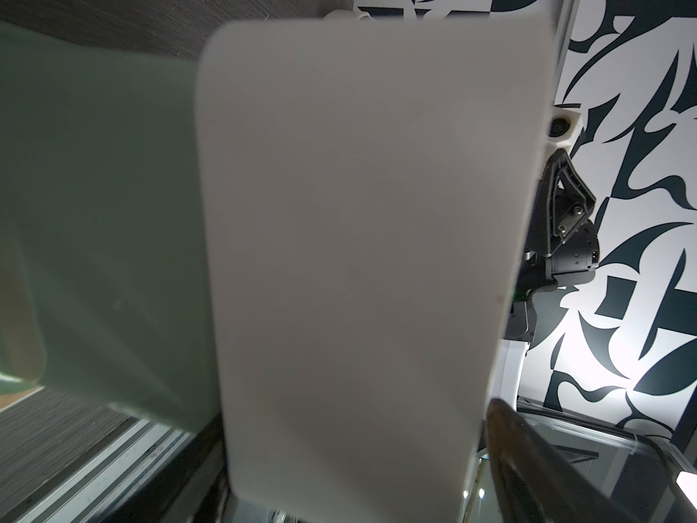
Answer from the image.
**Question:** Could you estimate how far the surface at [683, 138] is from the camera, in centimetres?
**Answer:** 58 cm.

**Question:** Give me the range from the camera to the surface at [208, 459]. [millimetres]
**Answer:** 75 mm.

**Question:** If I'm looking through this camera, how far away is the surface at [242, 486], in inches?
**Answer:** 3 in.

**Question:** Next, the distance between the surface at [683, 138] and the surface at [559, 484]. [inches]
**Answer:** 35 in.

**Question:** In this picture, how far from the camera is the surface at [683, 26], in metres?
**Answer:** 0.54 m.

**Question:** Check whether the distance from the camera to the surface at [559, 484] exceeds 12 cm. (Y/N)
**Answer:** N.

